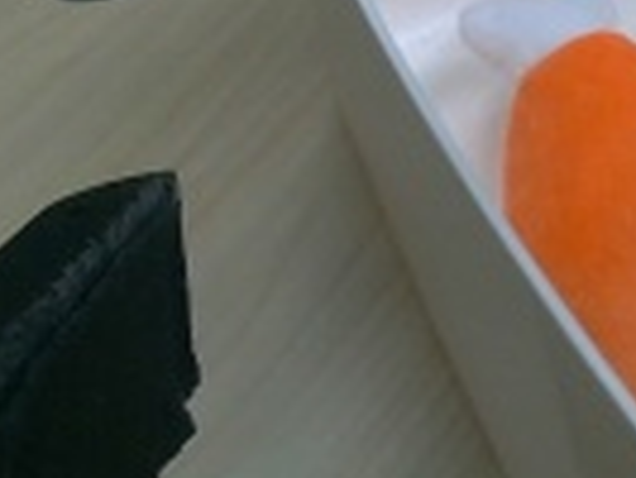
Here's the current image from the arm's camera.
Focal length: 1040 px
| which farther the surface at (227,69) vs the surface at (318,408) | the surface at (227,69) |
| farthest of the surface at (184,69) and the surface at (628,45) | the surface at (184,69) |
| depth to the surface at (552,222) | 25.8 centimetres |
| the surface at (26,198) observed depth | 34.6 centimetres |
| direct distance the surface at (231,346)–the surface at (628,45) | 14.2 centimetres |
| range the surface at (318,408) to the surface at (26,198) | 12.1 centimetres |
